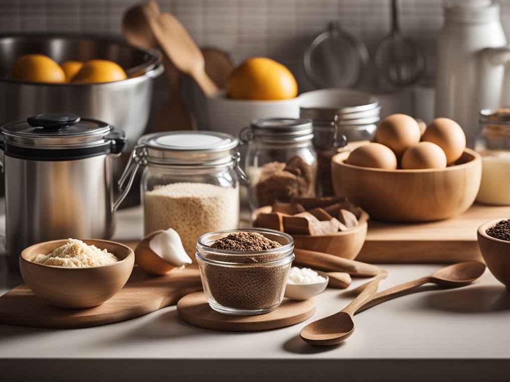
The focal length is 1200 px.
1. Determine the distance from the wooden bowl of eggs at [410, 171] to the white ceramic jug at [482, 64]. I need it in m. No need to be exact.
A straight line from the wooden bowl of eggs at [410, 171] to the white ceramic jug at [482, 64] would be 0.4 metres long.
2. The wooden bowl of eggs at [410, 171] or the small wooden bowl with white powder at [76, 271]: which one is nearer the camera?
Depth-wise, of the wooden bowl of eggs at [410, 171] and the small wooden bowl with white powder at [76, 271], the nearer is the small wooden bowl with white powder.
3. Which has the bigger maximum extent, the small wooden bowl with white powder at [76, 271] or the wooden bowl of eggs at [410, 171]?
Going by longest dimension, the larger of the small wooden bowl with white powder at [76, 271] and the wooden bowl of eggs at [410, 171] is the wooden bowl of eggs.
